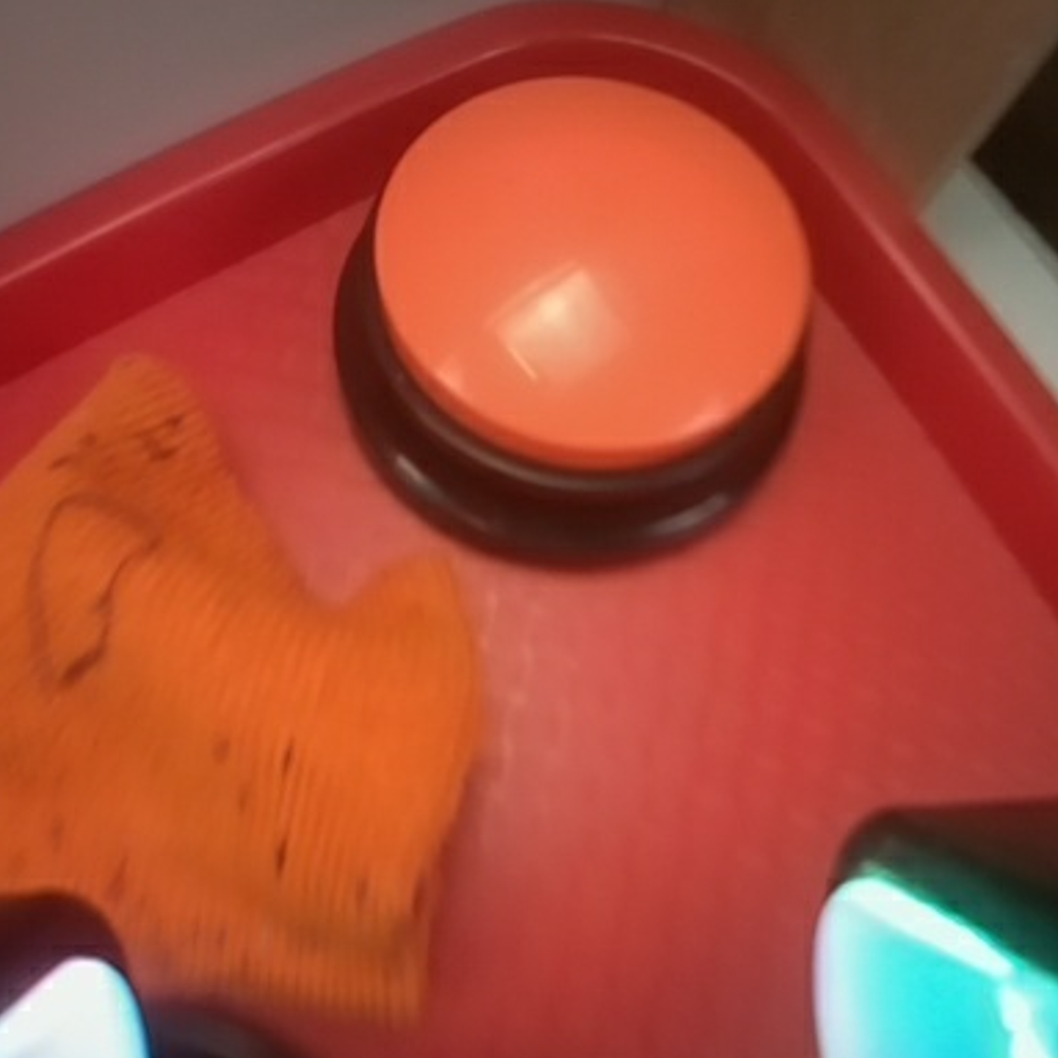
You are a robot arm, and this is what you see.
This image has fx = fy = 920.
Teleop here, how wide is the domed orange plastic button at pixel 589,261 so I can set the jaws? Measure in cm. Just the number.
7.0
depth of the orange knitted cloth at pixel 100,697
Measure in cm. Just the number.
12.6
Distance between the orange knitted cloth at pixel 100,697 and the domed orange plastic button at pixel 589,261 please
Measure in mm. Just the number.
99
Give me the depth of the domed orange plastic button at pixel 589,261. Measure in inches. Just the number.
5.6
